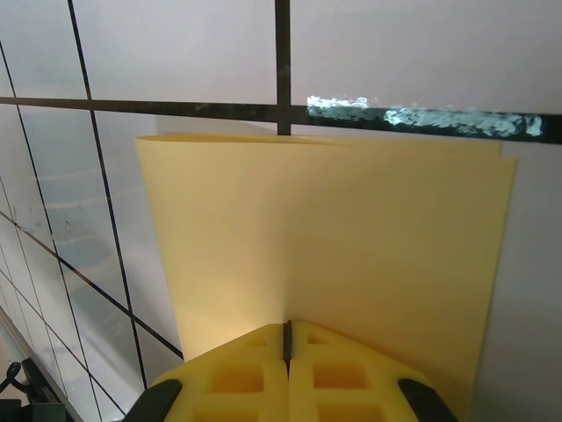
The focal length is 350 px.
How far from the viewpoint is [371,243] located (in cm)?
7.1

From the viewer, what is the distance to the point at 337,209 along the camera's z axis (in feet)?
0.241

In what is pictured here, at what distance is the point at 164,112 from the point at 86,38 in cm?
5.1

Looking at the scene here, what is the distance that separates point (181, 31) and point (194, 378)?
8.3cm

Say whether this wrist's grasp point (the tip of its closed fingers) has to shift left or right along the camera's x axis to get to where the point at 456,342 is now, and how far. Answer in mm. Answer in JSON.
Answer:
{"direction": "right", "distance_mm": 31}

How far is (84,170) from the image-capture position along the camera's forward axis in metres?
0.159

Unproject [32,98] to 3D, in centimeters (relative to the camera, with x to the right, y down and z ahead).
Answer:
(-12.9, -6.0, 17.8)

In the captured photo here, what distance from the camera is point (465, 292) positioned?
61 mm

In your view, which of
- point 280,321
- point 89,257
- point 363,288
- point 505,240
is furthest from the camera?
point 89,257

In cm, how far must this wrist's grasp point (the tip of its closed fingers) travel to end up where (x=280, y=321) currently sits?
0.6

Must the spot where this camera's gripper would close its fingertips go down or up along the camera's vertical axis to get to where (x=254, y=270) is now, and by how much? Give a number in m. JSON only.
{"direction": "up", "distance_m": 0.019}

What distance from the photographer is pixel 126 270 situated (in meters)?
0.160

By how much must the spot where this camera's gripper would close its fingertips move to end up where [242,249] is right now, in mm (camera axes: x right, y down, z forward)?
(-13, -25, 4)

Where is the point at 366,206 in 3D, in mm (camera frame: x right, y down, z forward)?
(17, -2, 69)

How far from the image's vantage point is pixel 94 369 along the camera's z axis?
0.832 feet

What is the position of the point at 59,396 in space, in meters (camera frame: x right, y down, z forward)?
(-0.263, 0.215, 0.407)

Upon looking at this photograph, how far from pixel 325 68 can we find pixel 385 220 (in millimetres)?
32

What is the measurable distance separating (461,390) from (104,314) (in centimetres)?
19.2

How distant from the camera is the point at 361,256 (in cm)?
7.3

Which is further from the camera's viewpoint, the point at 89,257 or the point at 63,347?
the point at 63,347

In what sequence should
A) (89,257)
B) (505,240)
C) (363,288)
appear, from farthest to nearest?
(89,257)
(363,288)
(505,240)

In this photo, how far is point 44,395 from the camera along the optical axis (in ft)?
1.388

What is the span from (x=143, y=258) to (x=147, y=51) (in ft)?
0.263

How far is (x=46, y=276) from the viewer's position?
27.1 cm

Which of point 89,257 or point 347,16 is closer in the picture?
point 347,16

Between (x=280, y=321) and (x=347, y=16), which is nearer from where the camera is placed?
(x=347, y=16)

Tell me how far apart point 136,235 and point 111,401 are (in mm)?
177
